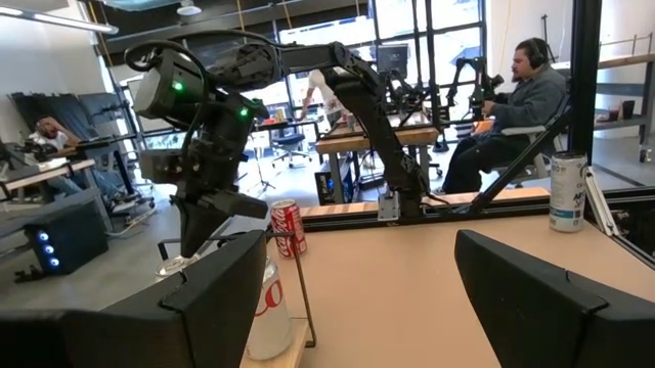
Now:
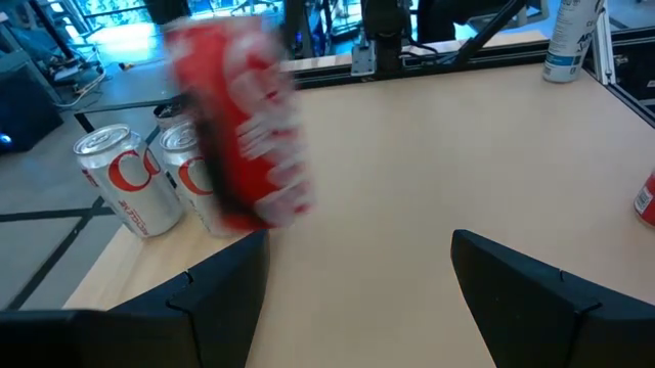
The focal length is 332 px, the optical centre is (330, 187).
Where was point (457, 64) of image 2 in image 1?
[472, 214]
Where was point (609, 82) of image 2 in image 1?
[613, 233]
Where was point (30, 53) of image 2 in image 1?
[101, 190]
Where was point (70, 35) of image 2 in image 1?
[135, 176]
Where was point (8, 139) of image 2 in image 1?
[57, 262]
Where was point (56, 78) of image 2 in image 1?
[114, 210]
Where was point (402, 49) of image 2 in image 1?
[422, 200]
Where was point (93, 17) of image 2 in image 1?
hidden
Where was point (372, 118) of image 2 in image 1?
[396, 258]
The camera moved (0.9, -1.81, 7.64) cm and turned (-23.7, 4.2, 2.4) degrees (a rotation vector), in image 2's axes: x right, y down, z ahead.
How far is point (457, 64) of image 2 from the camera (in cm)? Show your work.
Match in image 1: (472, 214)
Lens distortion: small
Corrected for the turn = (472, 214) rotated by (23.7, -4.2, -2.4) degrees = (449, 68)
Disparity in x = 449 - 457 = -8 px, too small to triangulate
Depth ≈ 68.8 cm
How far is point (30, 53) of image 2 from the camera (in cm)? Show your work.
Match in image 1: (101, 190)
Lens distortion: small
Corrected for the turn = (101, 190) rotated by (23.7, -4.2, -2.4) degrees = (39, 53)
Disparity in x = 39 - 30 = 9 px, too small to triangulate
Depth ≈ 313.8 cm
